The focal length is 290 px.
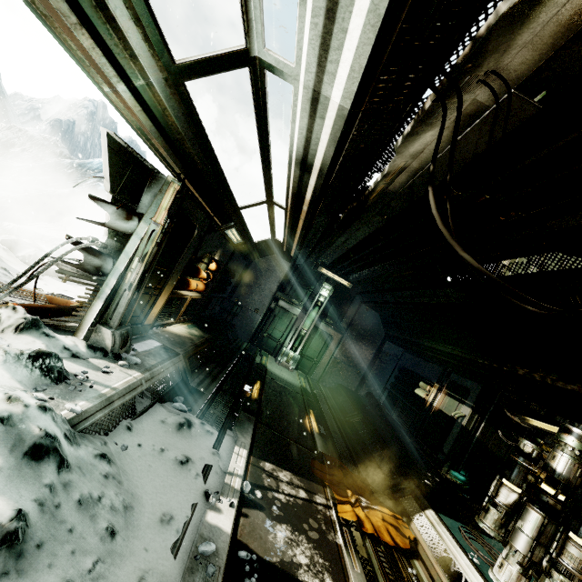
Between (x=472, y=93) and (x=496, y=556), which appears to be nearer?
(x=472, y=93)

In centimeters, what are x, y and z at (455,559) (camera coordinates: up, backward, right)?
(-393, -425, 240)

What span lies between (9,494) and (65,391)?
4.31ft

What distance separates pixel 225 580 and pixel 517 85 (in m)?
4.97

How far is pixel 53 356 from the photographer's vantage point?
309cm

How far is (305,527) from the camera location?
3711 millimetres

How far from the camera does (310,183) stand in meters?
4.20

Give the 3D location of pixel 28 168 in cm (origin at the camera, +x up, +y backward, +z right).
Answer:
(668, -1588, -1432)

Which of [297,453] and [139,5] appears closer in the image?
[139,5]

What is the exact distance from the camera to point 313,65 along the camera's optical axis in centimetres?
222

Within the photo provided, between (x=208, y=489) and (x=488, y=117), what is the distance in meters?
5.01

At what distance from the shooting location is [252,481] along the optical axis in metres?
4.02

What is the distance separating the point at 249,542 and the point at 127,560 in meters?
1.31

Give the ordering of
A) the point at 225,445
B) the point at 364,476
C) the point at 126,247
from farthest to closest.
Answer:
the point at 364,476 → the point at 225,445 → the point at 126,247

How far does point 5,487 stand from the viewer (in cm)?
186

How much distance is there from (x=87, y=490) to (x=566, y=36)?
15.3 feet

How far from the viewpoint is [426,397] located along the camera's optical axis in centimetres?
1014

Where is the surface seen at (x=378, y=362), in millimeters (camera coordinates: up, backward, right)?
(-3227, -13156, 3967)

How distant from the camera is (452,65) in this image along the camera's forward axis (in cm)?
219

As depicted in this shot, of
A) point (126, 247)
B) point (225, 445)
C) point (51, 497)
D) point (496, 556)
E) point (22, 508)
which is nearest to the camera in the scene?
point (22, 508)

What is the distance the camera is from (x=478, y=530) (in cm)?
543

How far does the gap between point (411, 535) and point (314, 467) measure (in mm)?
1780

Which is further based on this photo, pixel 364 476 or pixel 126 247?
pixel 364 476
